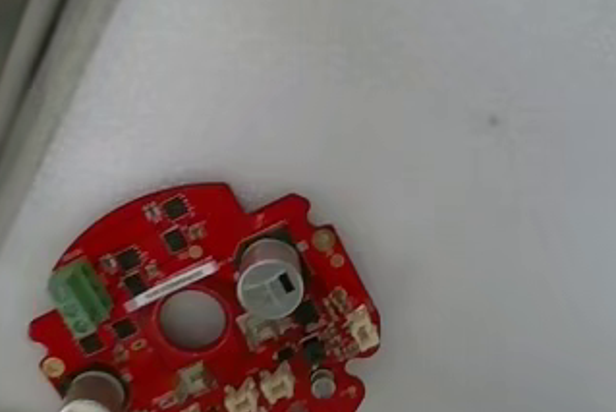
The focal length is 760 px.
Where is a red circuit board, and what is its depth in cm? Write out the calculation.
Pixel: (253, 395)
Endpoints: (120, 380), (350, 261)
Apparent size = sqrt((350 - 120)**2 + (380 - 261)**2) = 259 px
Physical size ~ 7.3 cm
Depth = focal length * physical size / apparent size = 760 * 7.3 / 259 = 21.4 cm
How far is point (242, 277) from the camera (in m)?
0.19
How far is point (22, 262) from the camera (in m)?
0.21
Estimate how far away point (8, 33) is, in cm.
15.8
